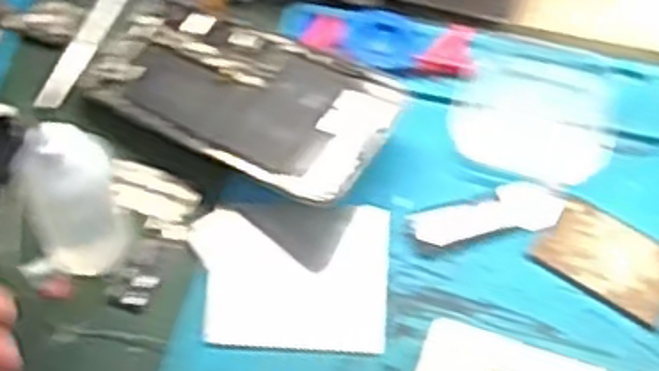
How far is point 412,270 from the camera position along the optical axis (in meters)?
0.43

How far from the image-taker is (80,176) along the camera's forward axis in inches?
15.59

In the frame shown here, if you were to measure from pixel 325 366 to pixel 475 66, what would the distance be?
15.8cm

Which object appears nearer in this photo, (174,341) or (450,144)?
(174,341)

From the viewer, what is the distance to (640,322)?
1.369 ft

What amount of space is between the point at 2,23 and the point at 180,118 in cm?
11.3

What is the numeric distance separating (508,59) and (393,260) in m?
0.12

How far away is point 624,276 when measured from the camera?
426mm

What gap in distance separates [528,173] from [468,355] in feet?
0.33

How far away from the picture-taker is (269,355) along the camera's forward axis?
0.41 meters

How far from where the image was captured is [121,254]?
43.6cm

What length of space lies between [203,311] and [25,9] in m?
0.19

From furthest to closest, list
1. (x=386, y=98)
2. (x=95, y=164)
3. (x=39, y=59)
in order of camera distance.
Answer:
(x=39, y=59)
(x=386, y=98)
(x=95, y=164)

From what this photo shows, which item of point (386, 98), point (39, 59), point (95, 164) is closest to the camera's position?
point (95, 164)

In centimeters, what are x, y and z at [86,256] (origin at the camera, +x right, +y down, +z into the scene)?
(-10.4, 3.0, 43.5)

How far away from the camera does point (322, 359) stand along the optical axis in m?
0.41

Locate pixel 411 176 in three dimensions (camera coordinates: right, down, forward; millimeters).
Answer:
(35, -4, 448)

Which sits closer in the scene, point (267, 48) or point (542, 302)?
point (542, 302)

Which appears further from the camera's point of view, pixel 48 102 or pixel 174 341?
pixel 48 102

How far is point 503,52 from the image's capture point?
1.587 ft

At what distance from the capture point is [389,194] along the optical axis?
0.45 m

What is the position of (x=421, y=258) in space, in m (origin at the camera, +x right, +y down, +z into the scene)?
(0.039, 0.031, 0.432)

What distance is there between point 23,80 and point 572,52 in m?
0.26
